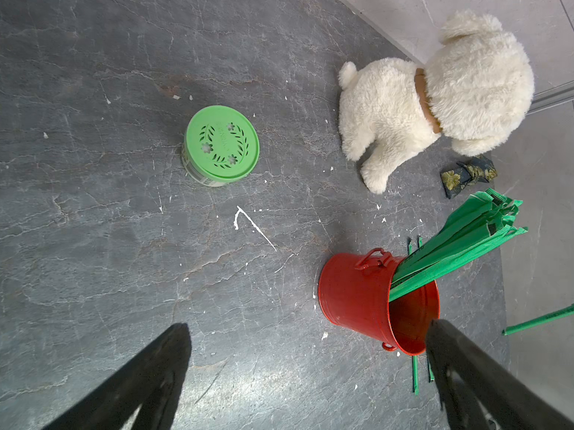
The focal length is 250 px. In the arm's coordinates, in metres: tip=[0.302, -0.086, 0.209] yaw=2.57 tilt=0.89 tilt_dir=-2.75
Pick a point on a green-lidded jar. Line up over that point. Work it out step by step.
Green-lidded jar: pixel (219, 151)
Where the gripper would land: (200, 290)
Offset right in the image: about -0.004 m
Offset up in the image: about 0.119 m
Image right, in the arm's axes = (cos(yaw), sin(yaw)) = (cos(2.57), sin(2.57)) = (-0.841, 0.541)
Image up, in the arm's axes = (-sin(yaw), cos(yaw)) = (-0.541, -0.841)
Move = offset right * image right + offset up * image up = -0.004 * (-0.841, 0.541) + 0.119 * (-0.541, -0.841) = (-0.061, -0.102) m
Goal = tip + move = (0.302, -0.086) + (-0.061, -0.102) = (0.241, -0.188) m
Length of the move = sqrt((-0.061)^2 + (-0.102)^2) = 0.119 m
Lined up already (within 0.02 m)? 0.119 >= 0.02, so no
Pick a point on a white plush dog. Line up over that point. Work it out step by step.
White plush dog: pixel (469, 97)
Where the gripper would land: (200, 290)
Offset right in the image: about 0.233 m
Offset up in the image: about 0.193 m
Image right, in the arm's axes = (cos(yaw), sin(yaw)) = (cos(2.57), sin(2.57)) = (-0.841, 0.541)
Image up, in the arm's axes = (-sin(yaw), cos(yaw)) = (-0.541, -0.841)
Move = offset right * image right + offset up * image up = 0.233 * (-0.841, 0.541) + 0.193 * (-0.541, -0.841) = (-0.300, -0.036) m
Goal = tip + move = (0.302, -0.086) + (-0.300, -0.036) = (0.002, -0.122) m
Length of the move = sqrt((-0.300)^2 + (-0.036)^2) = 0.302 m
Lined up already (within 0.02 m)? 0.302 >= 0.02, so no
